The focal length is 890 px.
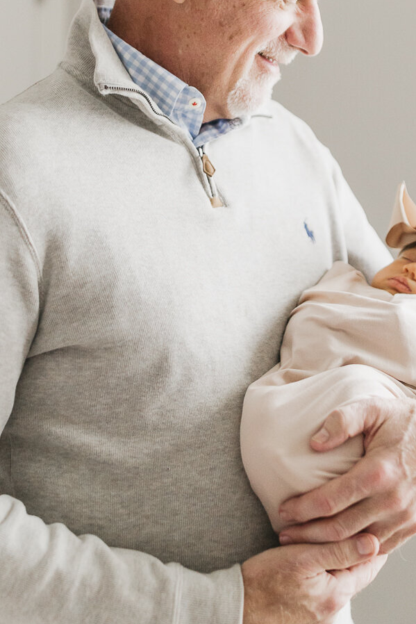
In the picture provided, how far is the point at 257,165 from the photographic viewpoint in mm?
1178

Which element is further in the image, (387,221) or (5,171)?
(387,221)

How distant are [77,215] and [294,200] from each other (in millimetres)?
369

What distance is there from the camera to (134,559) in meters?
0.91

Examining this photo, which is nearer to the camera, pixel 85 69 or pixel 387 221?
pixel 85 69

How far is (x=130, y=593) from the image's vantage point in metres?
0.88

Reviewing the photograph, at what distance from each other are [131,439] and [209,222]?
0.89ft

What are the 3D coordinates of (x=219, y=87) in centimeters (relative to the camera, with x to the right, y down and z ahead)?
(1, -28, 110)

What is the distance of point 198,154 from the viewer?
1.08 metres

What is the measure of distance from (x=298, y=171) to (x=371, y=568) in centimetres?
55

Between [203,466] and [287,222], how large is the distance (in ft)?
1.14

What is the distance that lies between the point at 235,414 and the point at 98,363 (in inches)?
6.8

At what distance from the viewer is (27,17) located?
7.51 feet

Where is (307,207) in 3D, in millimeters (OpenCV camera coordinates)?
(135, -143, 1218)

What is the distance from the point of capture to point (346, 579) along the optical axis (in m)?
0.96

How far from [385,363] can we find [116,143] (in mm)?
396

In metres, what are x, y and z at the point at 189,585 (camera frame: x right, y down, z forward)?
(-0.02, 0.28, 0.91)

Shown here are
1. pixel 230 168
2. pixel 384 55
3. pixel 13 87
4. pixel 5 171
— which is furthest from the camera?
pixel 13 87

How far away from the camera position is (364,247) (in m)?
1.33

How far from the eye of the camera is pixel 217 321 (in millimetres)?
1017

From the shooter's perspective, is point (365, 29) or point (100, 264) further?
point (365, 29)

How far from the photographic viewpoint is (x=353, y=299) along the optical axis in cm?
108

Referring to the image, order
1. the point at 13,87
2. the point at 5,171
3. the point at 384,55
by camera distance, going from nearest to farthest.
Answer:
1. the point at 5,171
2. the point at 384,55
3. the point at 13,87
